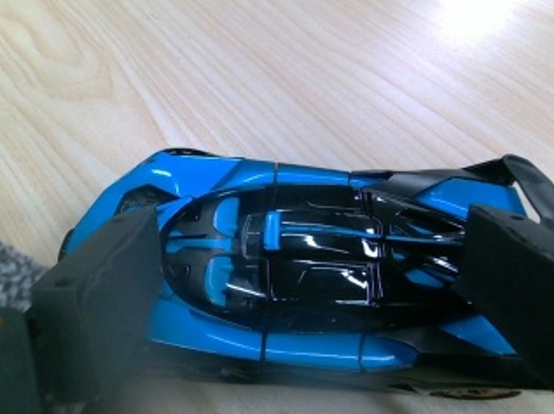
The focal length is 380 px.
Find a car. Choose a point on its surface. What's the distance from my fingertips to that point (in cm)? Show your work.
Where the fingertips would meet: pixel (305, 226), depth ≈ 11.2 cm
Car: pixel (313, 252), depth ≈ 9.7 cm
Ahead = object depth − fingertip depth = 9.7 − 11.2 = -1.5 cm
Right of the fingertips ≈ 0.1 cm
Down from the fingertips ≈ 0.6 cm
Total distance = √(ahead² + right² + down²) = √((-1.5)² + 0.1² + 0.6²) = 1.6 cm
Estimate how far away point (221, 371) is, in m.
0.10
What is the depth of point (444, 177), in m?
0.12
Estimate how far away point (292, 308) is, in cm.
9.6
